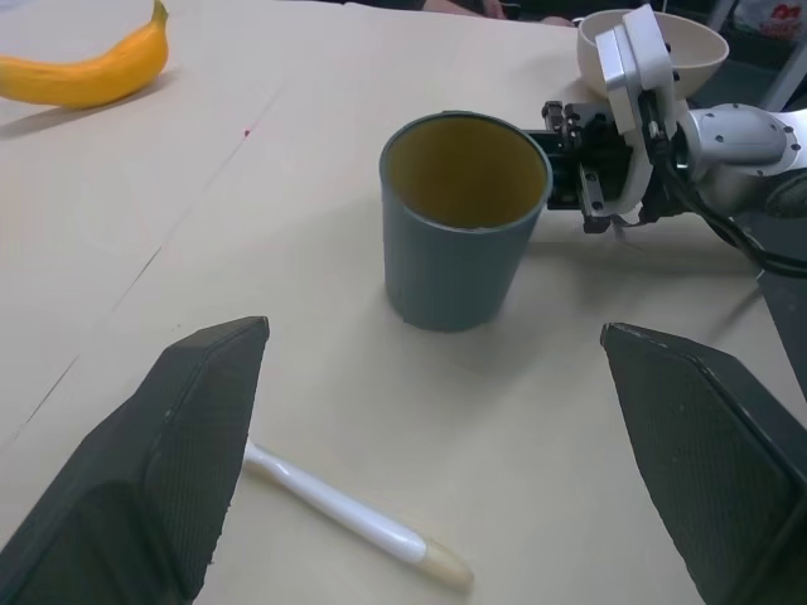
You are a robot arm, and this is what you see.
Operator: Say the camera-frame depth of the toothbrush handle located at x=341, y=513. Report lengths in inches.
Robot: ~8.8 inches
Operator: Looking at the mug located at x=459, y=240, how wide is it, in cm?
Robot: ~7.9 centimeters
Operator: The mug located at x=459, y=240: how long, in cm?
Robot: ~12.1 centimeters
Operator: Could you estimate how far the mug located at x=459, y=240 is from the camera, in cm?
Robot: ~23.7 centimeters
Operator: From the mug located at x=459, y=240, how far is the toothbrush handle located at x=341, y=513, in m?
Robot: ~0.137 meters
